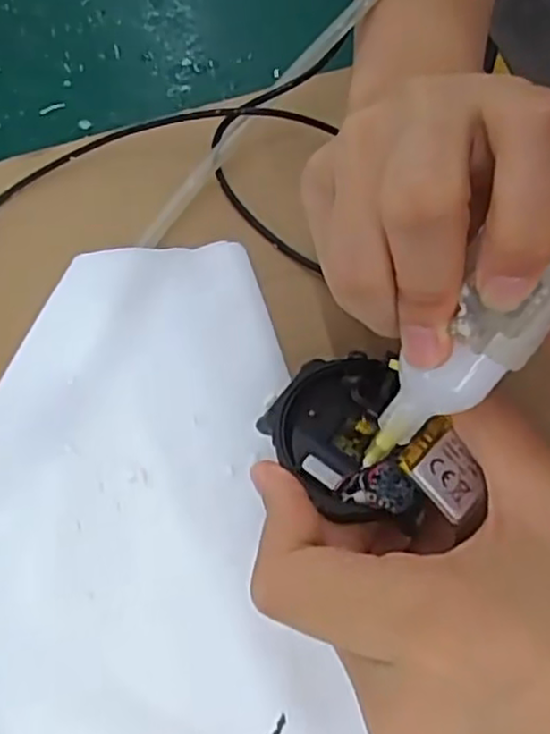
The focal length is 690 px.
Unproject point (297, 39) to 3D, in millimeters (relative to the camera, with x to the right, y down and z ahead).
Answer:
(10, -146, 284)

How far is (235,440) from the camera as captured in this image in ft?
0.792

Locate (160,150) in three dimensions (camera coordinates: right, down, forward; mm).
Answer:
(-47, -91, 274)

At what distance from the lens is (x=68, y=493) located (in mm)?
236

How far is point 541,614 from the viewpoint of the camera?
16.5 cm

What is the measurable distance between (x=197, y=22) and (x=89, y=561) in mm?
225

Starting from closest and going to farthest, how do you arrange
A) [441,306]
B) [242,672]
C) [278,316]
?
1. [441,306]
2. [242,672]
3. [278,316]

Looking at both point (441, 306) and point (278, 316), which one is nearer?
point (441, 306)

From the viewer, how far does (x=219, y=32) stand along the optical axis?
29.1 cm

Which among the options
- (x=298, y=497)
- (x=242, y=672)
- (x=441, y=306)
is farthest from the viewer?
(x=242, y=672)

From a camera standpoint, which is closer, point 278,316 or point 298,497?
point 298,497

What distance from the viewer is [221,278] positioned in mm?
249

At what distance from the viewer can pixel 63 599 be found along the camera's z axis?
0.756 feet

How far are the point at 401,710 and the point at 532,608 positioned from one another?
0.035 m

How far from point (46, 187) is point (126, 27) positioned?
8.9cm

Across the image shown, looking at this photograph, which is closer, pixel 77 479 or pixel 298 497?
pixel 298 497

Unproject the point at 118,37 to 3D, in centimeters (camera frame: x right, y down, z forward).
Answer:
(-7.1, -15.1, 29.2)

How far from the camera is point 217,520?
238mm

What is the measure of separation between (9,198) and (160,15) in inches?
4.39

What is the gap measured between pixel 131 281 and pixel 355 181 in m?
0.103

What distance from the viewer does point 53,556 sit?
23.3cm

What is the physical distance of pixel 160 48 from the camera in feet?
0.951

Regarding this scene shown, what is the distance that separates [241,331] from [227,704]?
109mm
